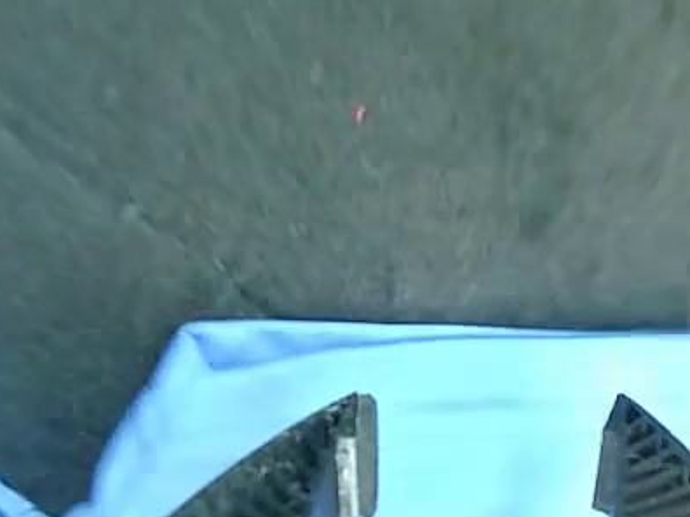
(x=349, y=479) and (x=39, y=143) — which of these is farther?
(x=39, y=143)

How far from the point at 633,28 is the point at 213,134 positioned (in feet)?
0.269

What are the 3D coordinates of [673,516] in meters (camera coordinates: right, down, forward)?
(0.042, 0.033, 0.097)

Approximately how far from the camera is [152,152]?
0.535 feet

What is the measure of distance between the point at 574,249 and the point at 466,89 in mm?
38

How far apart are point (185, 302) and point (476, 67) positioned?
0.259ft

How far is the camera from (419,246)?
0.164 metres

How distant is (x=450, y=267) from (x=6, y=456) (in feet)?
0.368

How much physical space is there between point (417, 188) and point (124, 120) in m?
0.059

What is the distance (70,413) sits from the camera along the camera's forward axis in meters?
0.184

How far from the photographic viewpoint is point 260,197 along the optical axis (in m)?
0.165

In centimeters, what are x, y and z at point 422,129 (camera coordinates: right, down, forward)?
(1.5, -2.5, 15.6)

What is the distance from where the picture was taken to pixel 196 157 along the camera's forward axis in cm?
16.3

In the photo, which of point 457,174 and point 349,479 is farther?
point 457,174

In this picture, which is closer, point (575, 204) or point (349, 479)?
point (349, 479)

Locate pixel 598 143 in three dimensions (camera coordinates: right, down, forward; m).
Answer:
(0.048, -0.022, 0.148)

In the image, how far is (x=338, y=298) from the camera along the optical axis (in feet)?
0.559

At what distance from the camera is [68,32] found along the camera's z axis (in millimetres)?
158

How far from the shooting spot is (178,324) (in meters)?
0.176

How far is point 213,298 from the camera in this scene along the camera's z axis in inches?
6.85
